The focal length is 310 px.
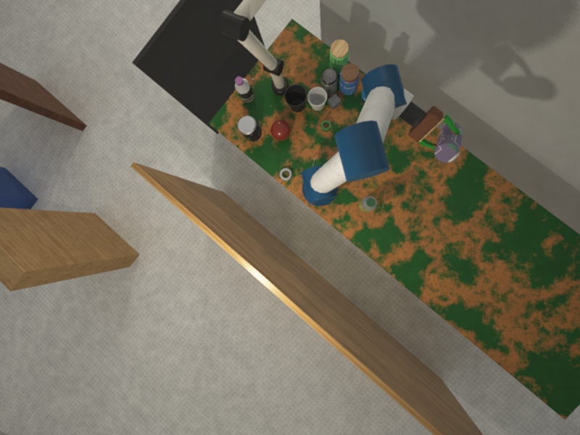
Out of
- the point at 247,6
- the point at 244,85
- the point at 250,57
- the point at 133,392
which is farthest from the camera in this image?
the point at 133,392

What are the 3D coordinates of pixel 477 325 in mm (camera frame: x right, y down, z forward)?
(704, 405, 1172)

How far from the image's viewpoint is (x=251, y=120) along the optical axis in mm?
1187

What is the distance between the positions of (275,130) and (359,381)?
1616mm

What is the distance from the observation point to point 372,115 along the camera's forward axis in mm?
779

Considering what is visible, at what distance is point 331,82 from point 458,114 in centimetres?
63.8

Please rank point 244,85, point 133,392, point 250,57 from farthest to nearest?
point 133,392 > point 250,57 > point 244,85

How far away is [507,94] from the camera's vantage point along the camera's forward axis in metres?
1.09

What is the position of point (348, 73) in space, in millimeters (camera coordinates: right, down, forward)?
(212, -524, 1135)

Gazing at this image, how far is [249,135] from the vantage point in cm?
120.2

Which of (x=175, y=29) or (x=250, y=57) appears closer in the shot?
(x=175, y=29)

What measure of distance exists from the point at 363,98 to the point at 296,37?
0.39m

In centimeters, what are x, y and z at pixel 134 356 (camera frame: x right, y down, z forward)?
(-105.8, 94.4, 212.1)

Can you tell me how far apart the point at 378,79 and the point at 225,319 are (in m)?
1.72

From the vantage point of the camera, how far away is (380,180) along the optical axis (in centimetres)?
123.0

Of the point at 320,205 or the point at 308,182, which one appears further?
the point at 320,205

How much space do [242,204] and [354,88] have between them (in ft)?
3.62

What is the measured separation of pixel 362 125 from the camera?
0.71 m

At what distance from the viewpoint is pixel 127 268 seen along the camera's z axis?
2.15 m

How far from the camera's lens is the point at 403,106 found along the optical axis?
87.2 cm

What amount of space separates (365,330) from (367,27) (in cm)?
136.3

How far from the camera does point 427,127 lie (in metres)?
0.89

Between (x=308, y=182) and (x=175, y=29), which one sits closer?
(x=308, y=182)
